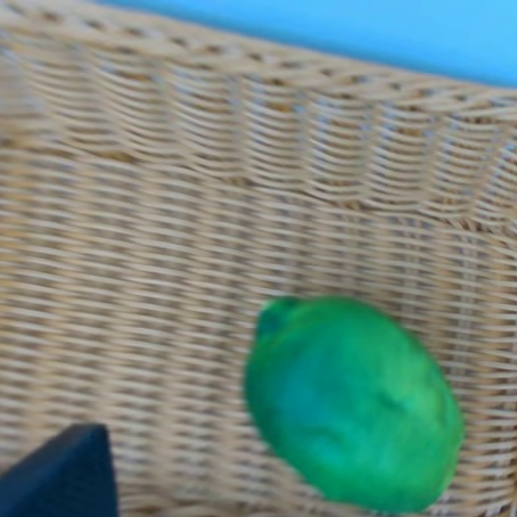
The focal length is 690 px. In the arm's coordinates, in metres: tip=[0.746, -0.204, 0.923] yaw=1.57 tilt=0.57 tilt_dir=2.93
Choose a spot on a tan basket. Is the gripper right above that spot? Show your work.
Tan basket: pixel (182, 173)
Going straight down, the gripper lands at: (293, 415)
Gap right in the picture ≈ -0.048 m
Gap up in the picture ≈ 0.108 m
Picture right, in the arm's axes = (cos(yaw), sin(yaw)) = (cos(1.57), sin(1.57)) = (0.001, 1.000)
Picture up, in the arm's axes = (-sin(yaw), cos(yaw)) = (-1.000, 0.001)
Move = gap right × picture right + gap up × picture up = -0.048 × (0.001, 1.000) + 0.108 × (-1.000, 0.001) = (-0.108, -0.048) m
Target = tip + move = (0.746, -0.204) + (-0.108, -0.048) = (0.638, -0.252) m
Distance to move = √((-0.108)² + (-0.048)²) = 0.118 m
Lined up (within 0.02 m)? 0.118 ≥ 0.02, so no
